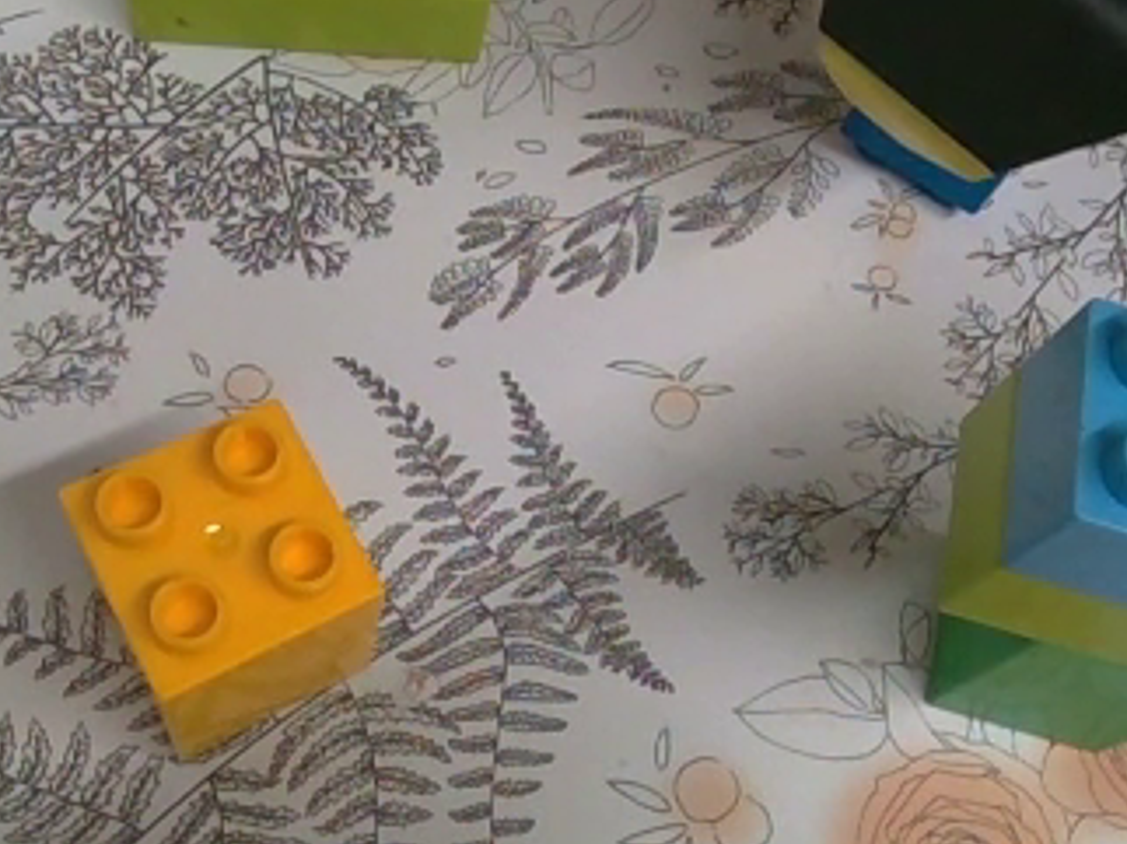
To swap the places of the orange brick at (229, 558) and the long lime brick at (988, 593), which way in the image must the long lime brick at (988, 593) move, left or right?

left

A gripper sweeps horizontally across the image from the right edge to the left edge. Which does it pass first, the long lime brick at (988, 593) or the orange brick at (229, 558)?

the long lime brick

